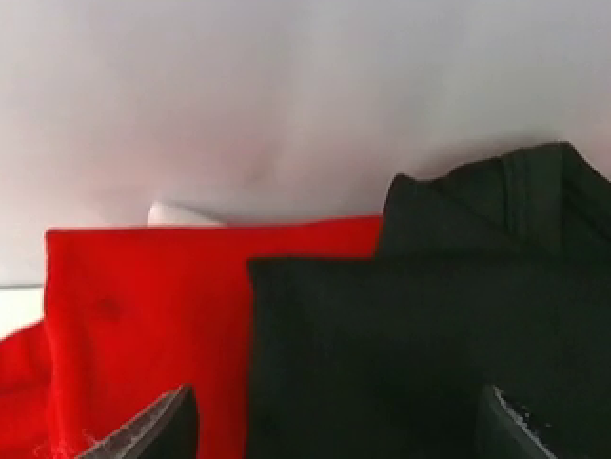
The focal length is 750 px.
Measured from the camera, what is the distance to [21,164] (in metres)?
0.177

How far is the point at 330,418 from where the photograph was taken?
0.150 m

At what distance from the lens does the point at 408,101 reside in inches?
6.58

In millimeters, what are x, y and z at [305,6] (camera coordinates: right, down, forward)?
(0, -38, 134)

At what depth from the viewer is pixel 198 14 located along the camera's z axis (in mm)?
134

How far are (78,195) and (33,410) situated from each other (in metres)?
0.055

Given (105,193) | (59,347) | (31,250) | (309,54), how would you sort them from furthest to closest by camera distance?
(31,250), (105,193), (59,347), (309,54)

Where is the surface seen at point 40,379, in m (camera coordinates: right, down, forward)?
(-0.066, 0.038, 0.186)

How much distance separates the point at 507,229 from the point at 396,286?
0.038 meters

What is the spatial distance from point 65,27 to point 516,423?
0.335ft

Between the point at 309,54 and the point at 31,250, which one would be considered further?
the point at 31,250

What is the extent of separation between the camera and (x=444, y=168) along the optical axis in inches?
7.88

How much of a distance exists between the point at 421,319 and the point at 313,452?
1.41 inches

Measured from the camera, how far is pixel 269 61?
149 millimetres

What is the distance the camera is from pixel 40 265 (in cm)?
23.9

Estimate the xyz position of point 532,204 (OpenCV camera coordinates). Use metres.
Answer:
(0.056, -0.006, 0.183)

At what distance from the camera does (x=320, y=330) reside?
0.159 meters

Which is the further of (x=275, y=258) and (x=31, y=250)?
(x=31, y=250)

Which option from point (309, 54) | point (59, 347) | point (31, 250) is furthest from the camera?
point (31, 250)

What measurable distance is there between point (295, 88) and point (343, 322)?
50 millimetres

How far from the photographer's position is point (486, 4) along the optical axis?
0.138m

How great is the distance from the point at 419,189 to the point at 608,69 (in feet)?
0.163
